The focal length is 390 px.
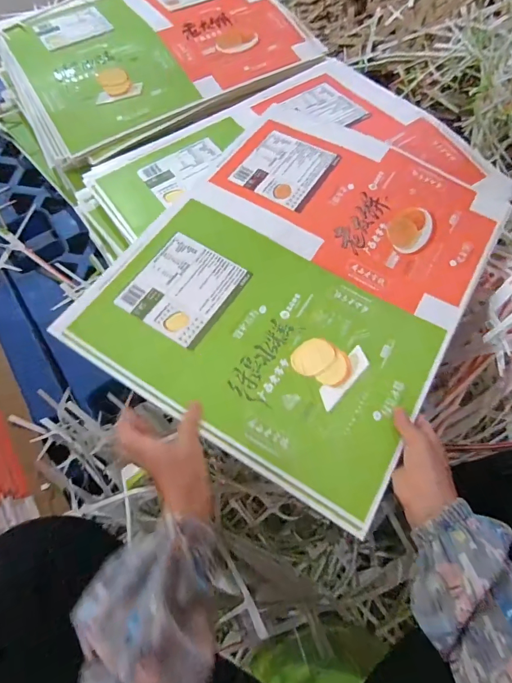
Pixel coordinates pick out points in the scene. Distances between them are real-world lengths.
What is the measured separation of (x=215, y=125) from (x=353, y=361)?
563 millimetres

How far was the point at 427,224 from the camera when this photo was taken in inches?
26.18

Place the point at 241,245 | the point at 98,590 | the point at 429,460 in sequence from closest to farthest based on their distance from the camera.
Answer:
the point at 98,590 → the point at 429,460 → the point at 241,245

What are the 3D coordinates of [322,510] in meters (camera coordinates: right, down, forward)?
(0.073, 0.186, 0.444)

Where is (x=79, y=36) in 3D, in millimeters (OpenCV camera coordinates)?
(-414, -713, 886)

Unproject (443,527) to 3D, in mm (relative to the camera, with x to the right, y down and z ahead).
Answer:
(185, 184, 402)

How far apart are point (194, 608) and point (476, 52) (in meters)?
1.512

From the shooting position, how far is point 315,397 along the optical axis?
0.516 meters

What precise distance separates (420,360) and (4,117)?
3.635ft

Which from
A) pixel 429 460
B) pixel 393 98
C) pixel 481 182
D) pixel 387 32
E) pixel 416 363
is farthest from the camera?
pixel 387 32

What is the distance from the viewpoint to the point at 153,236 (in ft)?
2.109

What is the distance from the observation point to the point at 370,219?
2.173 ft

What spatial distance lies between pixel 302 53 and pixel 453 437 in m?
0.889

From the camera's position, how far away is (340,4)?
1351 millimetres

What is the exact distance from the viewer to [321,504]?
1.460 feet

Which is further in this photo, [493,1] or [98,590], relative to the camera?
[493,1]

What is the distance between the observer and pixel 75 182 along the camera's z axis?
793 mm

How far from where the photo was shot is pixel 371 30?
1.280m

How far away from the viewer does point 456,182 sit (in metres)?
0.710

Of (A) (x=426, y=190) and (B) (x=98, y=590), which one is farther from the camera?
(A) (x=426, y=190)

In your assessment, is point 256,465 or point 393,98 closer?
point 256,465

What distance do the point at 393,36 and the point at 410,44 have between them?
6.9cm

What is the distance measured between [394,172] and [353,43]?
36.72 inches
